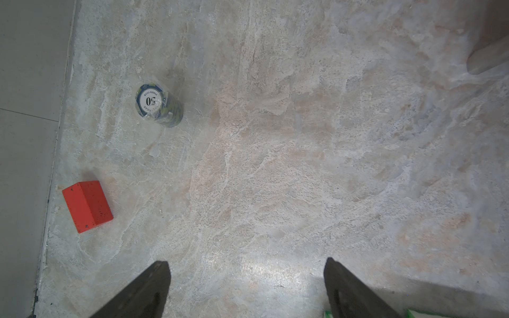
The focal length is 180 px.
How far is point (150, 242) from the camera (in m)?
0.251
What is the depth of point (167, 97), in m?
0.202
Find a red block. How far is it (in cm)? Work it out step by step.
Position in the image: (83, 195)
Edges: (78, 182), (96, 226)
Apparent span = √((96 - 78)² + (226 - 182)²) = 48 px
Actual span ≈ 5.7 cm
Distance from the camera = focal length × actual span / apparent span = 180 × 5.7 / 48 = 21.4 cm
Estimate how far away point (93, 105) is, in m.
0.254
